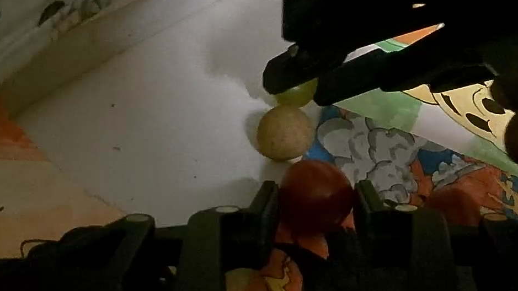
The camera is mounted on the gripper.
Q: Considering only width, is the tan round fruit at x=285, y=133 too wide to pass between fingers opened to 49 mm? Write 1 for yes and 0 for no.
A: 0
Q: Is the small red tomato-like fruit at x=316, y=194 down or up from the tan round fruit at x=285, y=133, going by the image?
A: Down.
